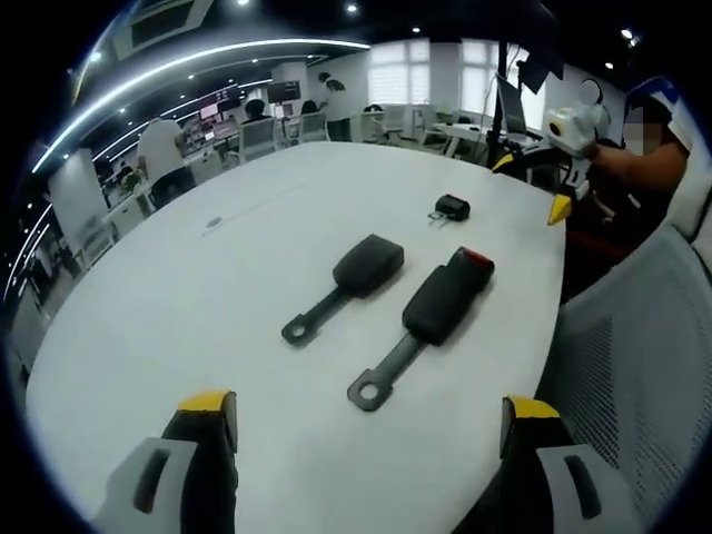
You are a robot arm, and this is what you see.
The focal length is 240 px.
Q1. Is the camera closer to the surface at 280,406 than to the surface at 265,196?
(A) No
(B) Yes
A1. B

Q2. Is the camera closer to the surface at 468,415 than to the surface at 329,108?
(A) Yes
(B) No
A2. A

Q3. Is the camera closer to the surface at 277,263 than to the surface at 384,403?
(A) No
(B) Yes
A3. A

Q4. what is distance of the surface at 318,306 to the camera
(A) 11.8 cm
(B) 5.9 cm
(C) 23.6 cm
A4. C

